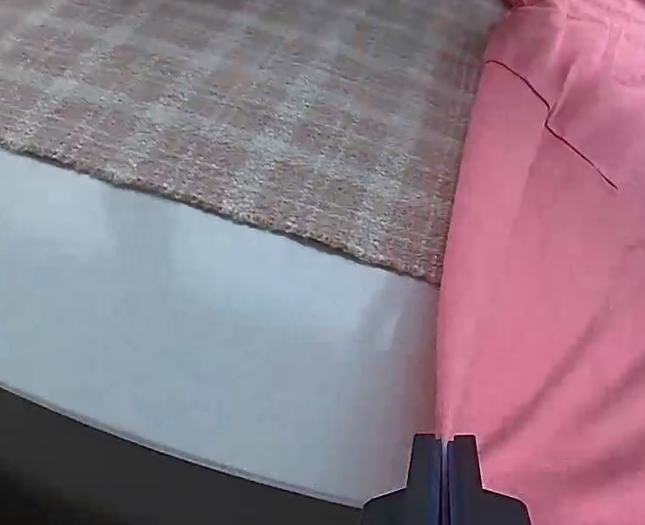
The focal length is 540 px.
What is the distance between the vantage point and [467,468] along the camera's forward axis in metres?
0.100

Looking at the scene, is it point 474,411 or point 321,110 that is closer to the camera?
point 474,411

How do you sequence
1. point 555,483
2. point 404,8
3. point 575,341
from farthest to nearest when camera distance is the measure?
point 404,8
point 575,341
point 555,483

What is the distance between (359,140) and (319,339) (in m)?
0.090

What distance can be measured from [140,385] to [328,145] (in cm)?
11.6

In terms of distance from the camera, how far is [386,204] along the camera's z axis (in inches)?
7.86

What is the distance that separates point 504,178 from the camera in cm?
21.8

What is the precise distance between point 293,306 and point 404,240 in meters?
0.050

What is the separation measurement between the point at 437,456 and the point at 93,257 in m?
0.121

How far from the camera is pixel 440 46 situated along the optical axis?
27.1cm

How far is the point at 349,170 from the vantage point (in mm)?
204

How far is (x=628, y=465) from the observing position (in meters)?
0.156

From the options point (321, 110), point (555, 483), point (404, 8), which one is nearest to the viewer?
point (555, 483)

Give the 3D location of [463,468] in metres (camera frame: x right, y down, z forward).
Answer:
(0.027, 0.042, 0.101)

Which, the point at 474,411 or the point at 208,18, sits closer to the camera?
the point at 474,411

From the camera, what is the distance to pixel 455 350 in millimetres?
165

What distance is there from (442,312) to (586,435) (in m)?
0.066

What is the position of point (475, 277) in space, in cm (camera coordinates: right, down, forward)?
(5.4, 0.5, 18.5)

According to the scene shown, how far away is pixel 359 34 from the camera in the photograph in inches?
10.19

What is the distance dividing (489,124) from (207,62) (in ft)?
0.427

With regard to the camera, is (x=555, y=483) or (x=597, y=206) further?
(x=597, y=206)

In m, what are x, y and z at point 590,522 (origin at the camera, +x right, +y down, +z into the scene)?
(0.082, 0.083, 0.142)

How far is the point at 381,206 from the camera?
19.8 centimetres
